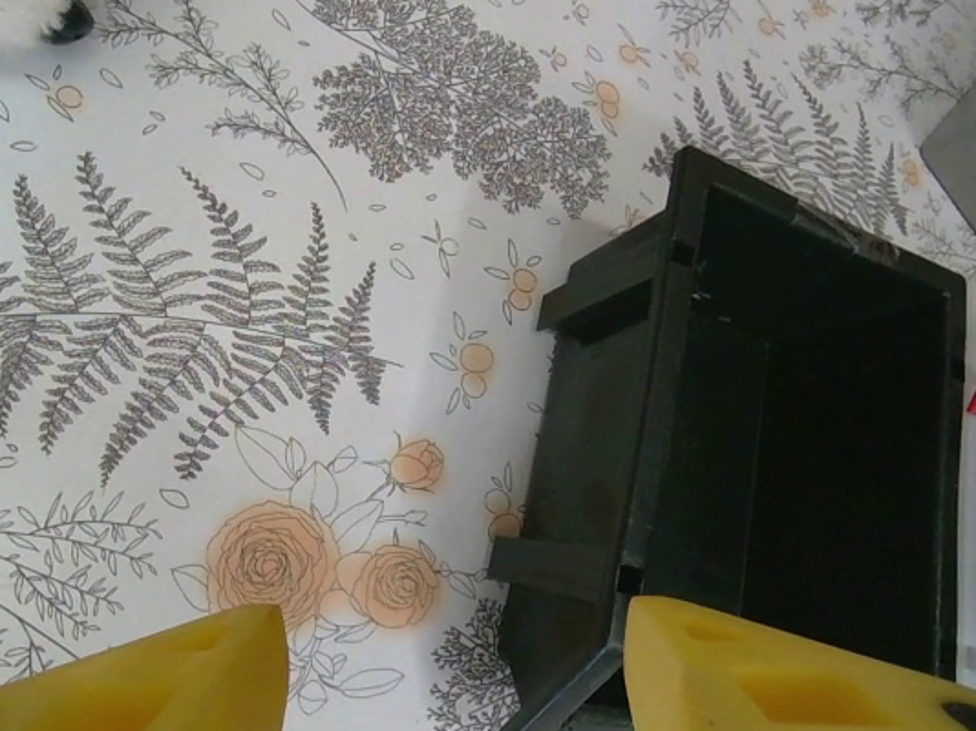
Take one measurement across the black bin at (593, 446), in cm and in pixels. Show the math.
Actual size ≈ 13.3 cm
Opposite edges: (535, 457), (959, 466)
Apparent size = sqrt((959 - 535)^2 + (466 - 457)^2) = 424 px
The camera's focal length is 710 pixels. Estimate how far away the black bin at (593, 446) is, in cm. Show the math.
Distance from the camera = focal length * actual size / apparent size = 710 * 13.3 / 424 = 22.3 cm
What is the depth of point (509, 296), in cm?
26.5
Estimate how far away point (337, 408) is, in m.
0.235
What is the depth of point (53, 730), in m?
0.066
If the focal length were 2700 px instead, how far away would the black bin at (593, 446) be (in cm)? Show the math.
Distance from the camera = focal length * actual size / apparent size = 2700 * 13.3 / 424 = 84.7 cm
